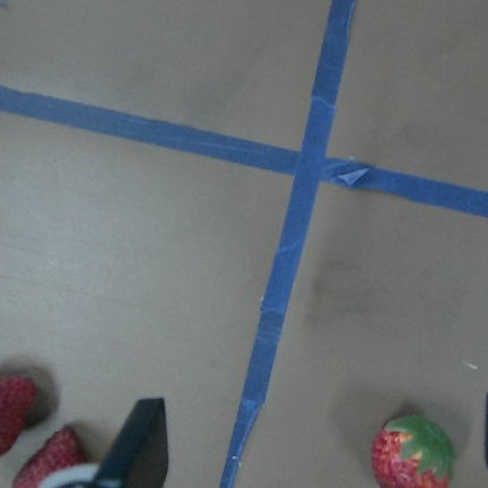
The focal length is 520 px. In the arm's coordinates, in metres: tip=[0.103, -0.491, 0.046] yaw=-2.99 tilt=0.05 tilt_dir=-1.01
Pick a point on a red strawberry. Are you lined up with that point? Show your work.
Red strawberry: at (412, 451)
Going straight down, the gripper lands at: (316, 350)
Offset right in the image ≈ 0.035 m
Offset up in the image ≈ -0.032 m
Image right, in the arm's axes = (cos(yaw), sin(yaw)) = (cos(-2.99), sin(-2.99)) = (-0.989, -0.151)
Image up, in the arm's axes = (-sin(yaw), cos(yaw)) = (0.151, -0.989)
Move = offset right · image right + offset up · image up = 0.035 · (-0.989, -0.151) + (-0.032) · (0.151, -0.989) = (-0.039, 0.026) m
Target = tip + move = (0.103, -0.491) + (-0.039, 0.026) = (0.064, -0.465) m
Distance to move = √((-0.039)² + 0.026²) = 0.047 m
Lined up (within 0.02 m)? 0.047 ≥ 0.02, so no
